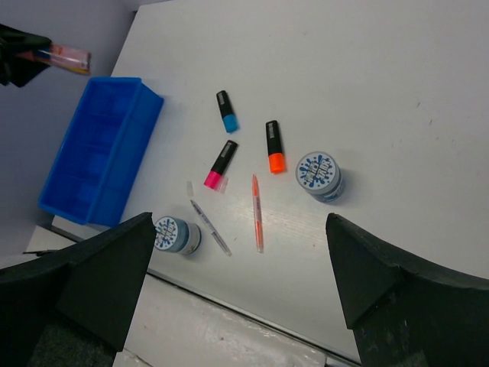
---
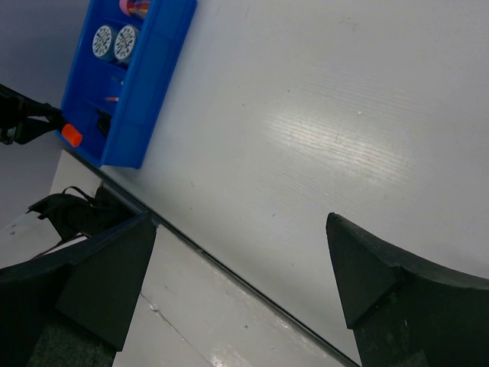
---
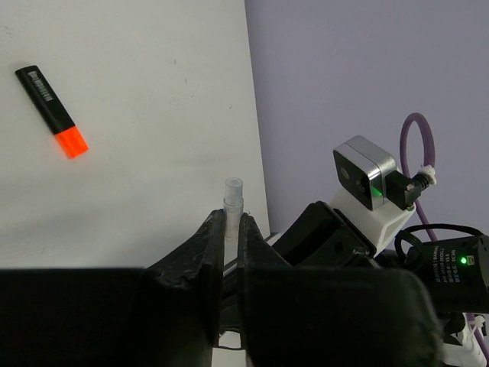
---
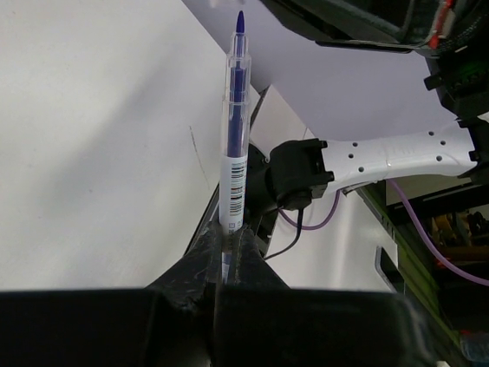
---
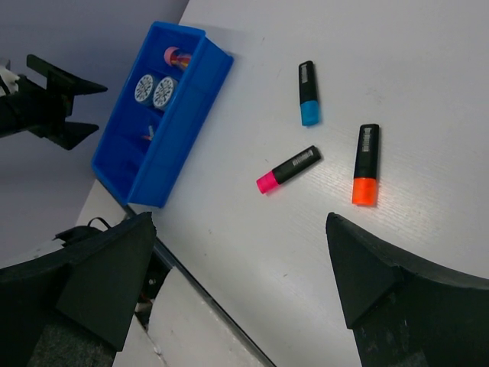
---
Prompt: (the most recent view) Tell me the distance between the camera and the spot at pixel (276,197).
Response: About 46 centimeters from the camera.

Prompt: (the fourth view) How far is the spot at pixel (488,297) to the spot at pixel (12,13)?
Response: My estimate is 439 centimeters.

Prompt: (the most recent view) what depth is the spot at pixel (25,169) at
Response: It's 68 centimeters away.

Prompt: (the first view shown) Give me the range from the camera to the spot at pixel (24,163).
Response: Looks like 76 centimeters.

